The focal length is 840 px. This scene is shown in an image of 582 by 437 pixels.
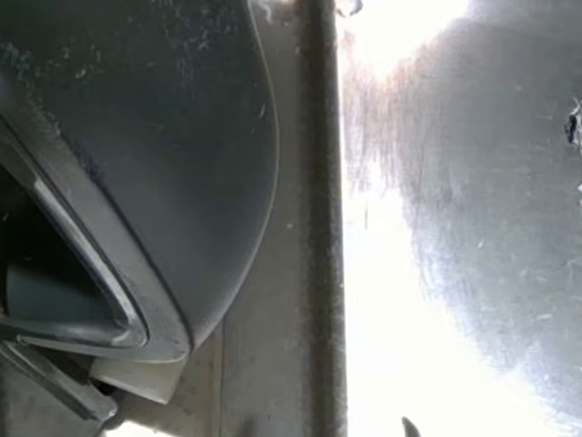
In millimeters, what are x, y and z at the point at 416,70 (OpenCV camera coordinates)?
(77, -93, 524)

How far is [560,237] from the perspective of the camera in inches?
18.75

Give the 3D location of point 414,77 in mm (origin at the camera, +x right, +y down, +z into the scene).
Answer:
(75, -88, 522)

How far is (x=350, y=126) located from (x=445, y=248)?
0.10 metres

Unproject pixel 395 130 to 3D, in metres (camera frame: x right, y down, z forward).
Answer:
(0.061, -0.054, 0.511)

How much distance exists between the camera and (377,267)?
48.1 cm

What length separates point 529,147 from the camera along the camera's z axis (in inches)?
19.58

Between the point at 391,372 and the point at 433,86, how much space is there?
177 millimetres

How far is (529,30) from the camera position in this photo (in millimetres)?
526

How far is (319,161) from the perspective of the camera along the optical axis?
0.51m

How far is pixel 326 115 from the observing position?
0.52 m

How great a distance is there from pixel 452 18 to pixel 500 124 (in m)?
0.08

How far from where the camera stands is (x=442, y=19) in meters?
0.53

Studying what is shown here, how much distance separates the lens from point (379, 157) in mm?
506

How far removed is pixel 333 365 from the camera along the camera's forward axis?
1.515ft
